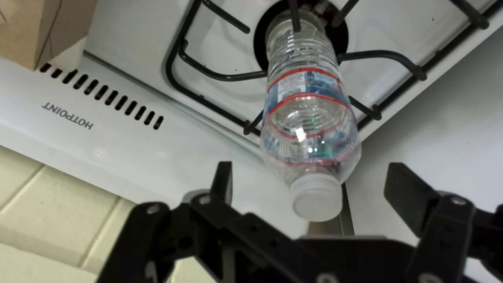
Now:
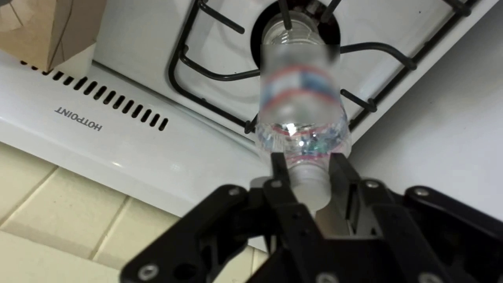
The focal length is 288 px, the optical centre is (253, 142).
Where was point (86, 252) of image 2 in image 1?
[75, 257]
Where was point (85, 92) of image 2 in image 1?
[75, 87]
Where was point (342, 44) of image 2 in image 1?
[350, 47]
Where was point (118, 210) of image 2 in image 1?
[109, 211]
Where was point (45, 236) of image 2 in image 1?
[32, 241]
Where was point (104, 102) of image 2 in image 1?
[96, 97]
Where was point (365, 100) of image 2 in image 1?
[369, 106]
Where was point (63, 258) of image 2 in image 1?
[51, 266]
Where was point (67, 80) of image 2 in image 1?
[55, 72]
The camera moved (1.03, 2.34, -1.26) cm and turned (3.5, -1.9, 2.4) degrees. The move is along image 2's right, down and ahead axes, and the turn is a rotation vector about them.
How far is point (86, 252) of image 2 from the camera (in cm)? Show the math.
Same point in image 1: (75, 257)
Lens distortion: small
Without the rotation = (75, 257) rotated by (-3.5, 1.9, -2.4) degrees = (89, 283)
Parallax in y = 283 - 252 = 31 px
Pixels from centre = 283 - 142 = 141 px
Depth = (focal length * move down - pixels from centre * move ahead) / parallax = (288 * 2.34 - 141 * (-1.26)) / 31 = (673.92 - (-177.66)) / 31 = 851.58 / 31 = 27.5 cm
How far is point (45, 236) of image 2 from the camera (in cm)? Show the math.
Same point in image 1: (32, 241)
Lens distortion: small
Without the rotation = (32, 241) rotated by (-3.5, 1.9, -2.4) degrees = (46, 267)
Parallax in y = 267 - 236 = 31 px
Pixels from centre = 267 - 142 = 125 px
Depth = (focal length * move down - pixels from centre * move ahead) / parallax = (288 * 2.34 - 125 * (-1.26)) / 31 = (673.92 - (-157.5)) / 31 = 831.42 / 31 = 26.8 cm
